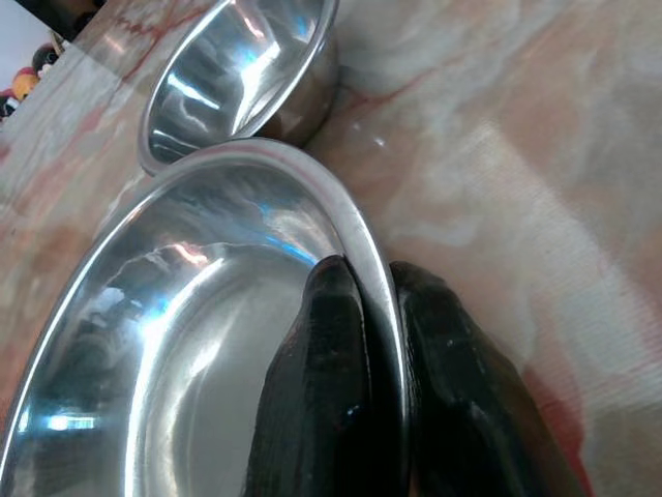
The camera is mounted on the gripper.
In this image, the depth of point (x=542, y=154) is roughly 12.5 cm.
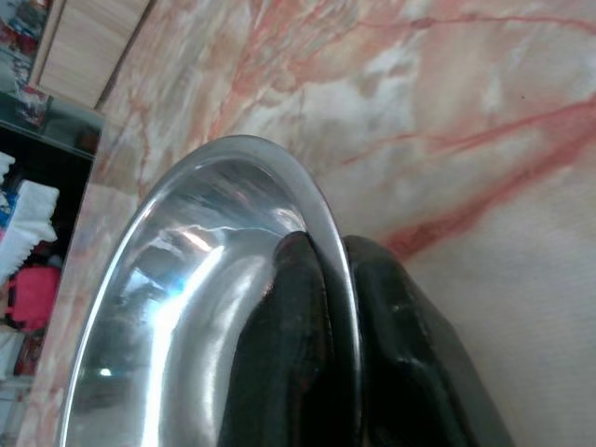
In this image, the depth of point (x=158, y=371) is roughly 17.9 cm.
